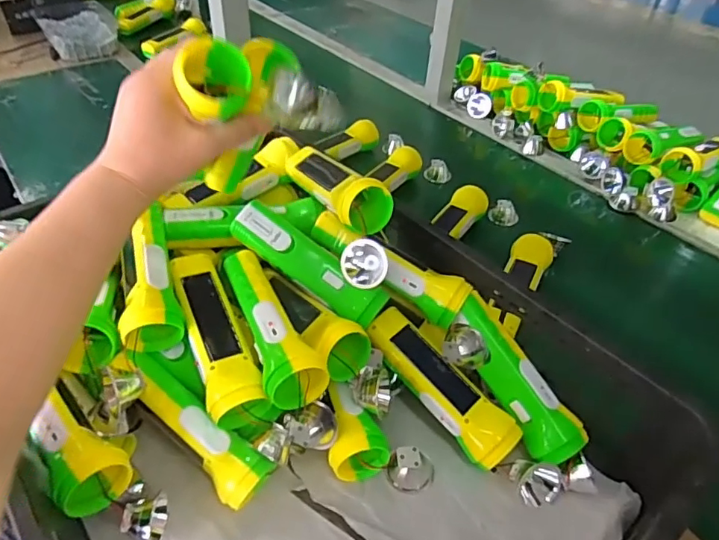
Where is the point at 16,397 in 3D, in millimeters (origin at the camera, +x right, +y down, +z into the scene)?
(-181, 67, 279)

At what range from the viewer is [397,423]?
0.496 meters

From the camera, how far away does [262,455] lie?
42.3cm

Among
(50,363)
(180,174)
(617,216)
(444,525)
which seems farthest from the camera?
(617,216)

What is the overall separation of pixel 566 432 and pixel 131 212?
1.261 ft

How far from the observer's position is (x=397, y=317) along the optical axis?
0.492 meters

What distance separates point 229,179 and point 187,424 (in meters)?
0.214

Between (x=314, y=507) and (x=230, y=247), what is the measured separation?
258 millimetres

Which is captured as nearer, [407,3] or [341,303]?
[341,303]

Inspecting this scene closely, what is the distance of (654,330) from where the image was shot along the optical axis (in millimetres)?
839

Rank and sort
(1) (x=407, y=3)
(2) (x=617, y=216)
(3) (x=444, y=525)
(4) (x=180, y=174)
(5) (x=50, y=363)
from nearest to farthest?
(5) (x=50, y=363) < (4) (x=180, y=174) < (3) (x=444, y=525) < (2) (x=617, y=216) < (1) (x=407, y=3)

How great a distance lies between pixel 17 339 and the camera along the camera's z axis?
286 millimetres

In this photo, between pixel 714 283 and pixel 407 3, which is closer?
pixel 714 283

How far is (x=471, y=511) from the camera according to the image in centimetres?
44.6

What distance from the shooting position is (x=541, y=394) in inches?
17.94

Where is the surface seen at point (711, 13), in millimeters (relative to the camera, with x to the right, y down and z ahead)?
(1463, -1067, 2193)

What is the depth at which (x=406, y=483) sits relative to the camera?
1.506 feet

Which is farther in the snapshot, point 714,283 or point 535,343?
point 714,283

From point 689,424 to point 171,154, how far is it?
41.2 cm

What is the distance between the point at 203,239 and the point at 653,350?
719 mm

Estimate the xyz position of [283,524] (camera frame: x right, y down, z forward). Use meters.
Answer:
(-0.062, 0.207, 0.430)

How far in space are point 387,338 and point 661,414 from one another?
22.2 cm

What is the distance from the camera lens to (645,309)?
2.724 ft
